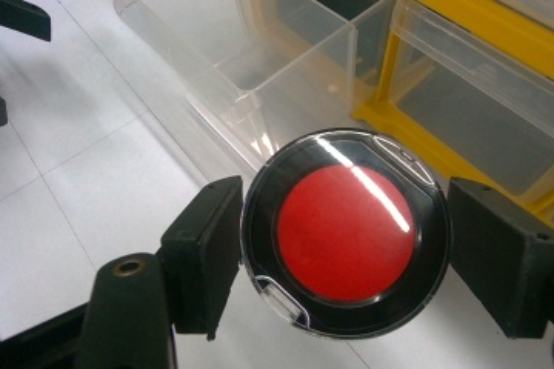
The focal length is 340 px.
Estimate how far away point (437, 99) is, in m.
0.210
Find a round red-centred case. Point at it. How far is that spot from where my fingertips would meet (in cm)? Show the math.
Where the fingertips would meet: pixel (339, 203), depth ≈ 11.2 cm
Round red-centred case: pixel (345, 232), depth ≈ 8.2 cm
Ahead = object depth − fingertip depth = 8.2 − 11.2 = -3.0 cm
Right of the fingertips ≈ -0.1 cm
Down from the fingertips ≈ 0.5 cm
Total distance = √(ahead² + right² + down²) = √((-3.0)² + (-0.1)² + 0.5²) = 3.0 cm
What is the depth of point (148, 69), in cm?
29.9
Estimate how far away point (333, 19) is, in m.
0.176
